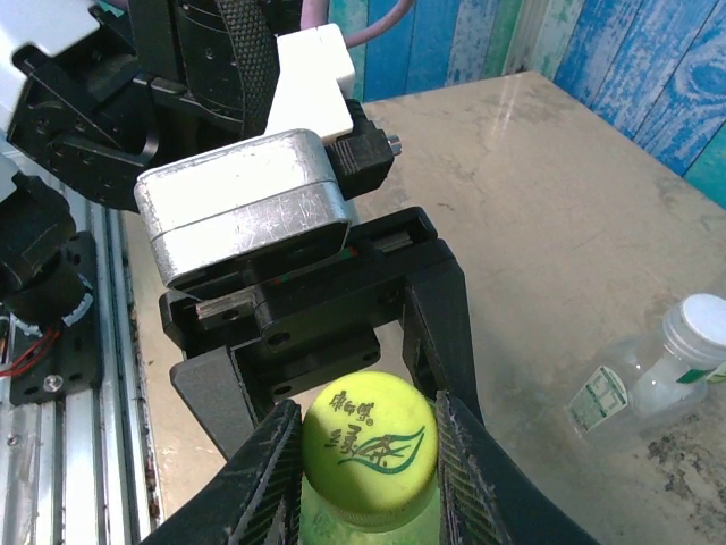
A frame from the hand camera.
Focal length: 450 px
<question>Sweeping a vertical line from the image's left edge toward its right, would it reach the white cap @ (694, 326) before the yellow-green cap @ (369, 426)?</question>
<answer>no</answer>
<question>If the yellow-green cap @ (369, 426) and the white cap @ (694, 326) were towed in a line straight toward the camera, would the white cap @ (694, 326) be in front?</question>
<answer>no</answer>
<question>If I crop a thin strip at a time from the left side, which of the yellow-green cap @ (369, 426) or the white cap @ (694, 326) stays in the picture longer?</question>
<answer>the white cap</answer>
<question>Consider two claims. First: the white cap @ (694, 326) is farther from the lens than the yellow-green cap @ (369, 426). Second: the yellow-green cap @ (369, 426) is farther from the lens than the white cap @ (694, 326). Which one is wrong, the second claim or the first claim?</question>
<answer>the second claim</answer>
